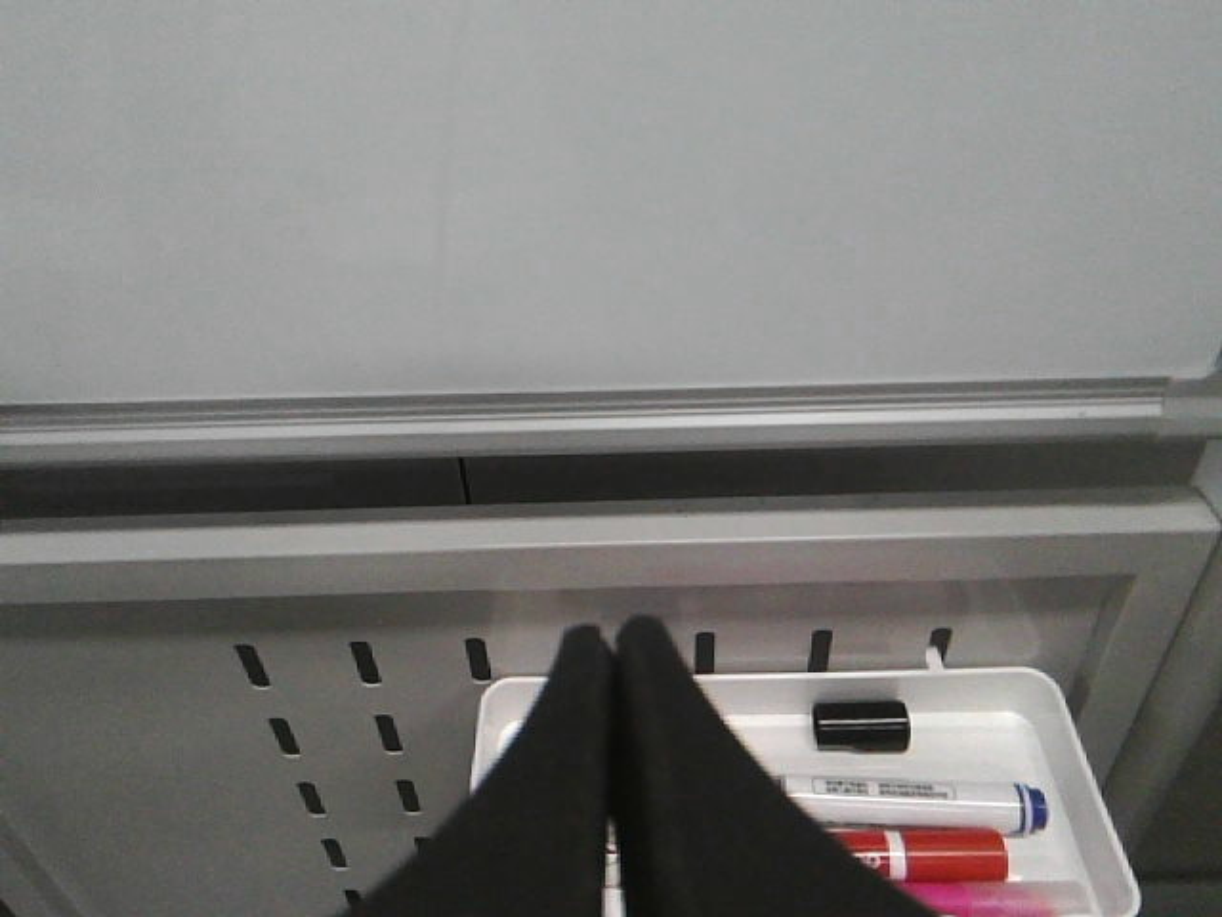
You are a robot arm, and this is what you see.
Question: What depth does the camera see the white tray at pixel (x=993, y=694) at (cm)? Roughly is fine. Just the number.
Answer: 36

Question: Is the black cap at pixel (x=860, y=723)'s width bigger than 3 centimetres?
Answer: No

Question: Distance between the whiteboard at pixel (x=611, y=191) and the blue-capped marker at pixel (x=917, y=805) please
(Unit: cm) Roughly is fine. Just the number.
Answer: 23

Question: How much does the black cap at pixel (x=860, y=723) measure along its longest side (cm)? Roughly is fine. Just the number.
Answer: 4

